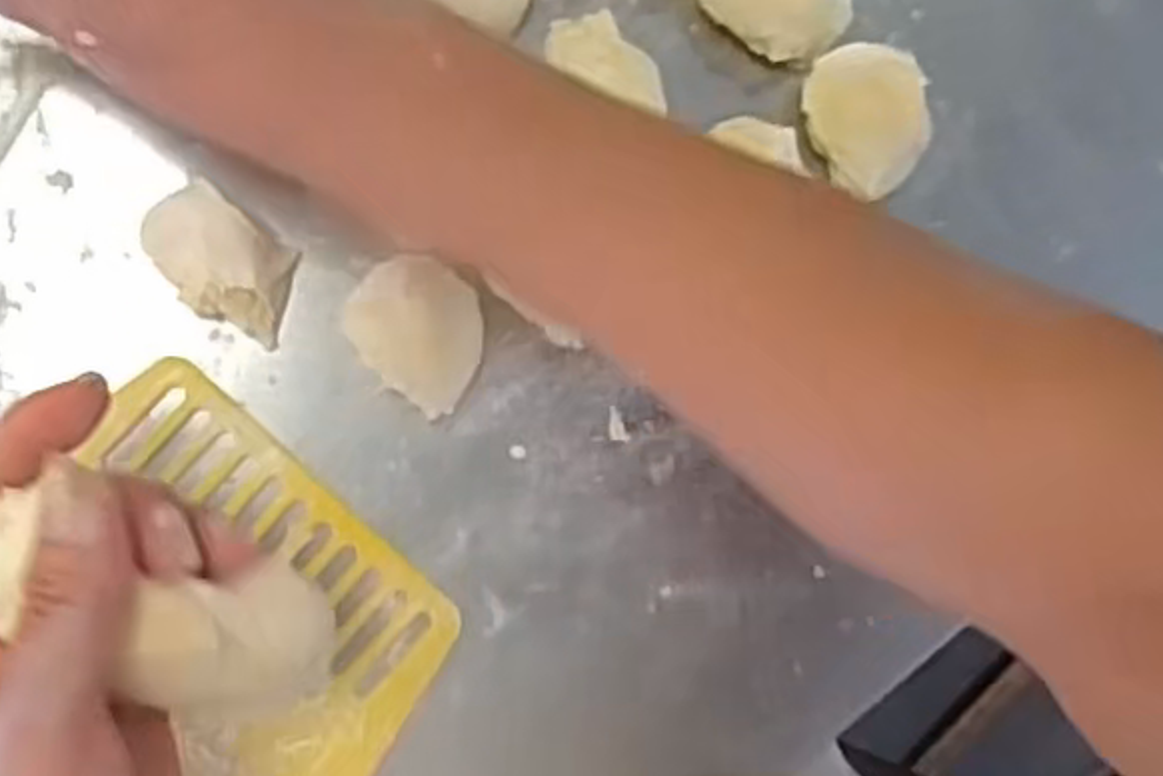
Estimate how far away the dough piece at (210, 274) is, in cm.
44.8
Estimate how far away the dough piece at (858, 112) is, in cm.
46.7
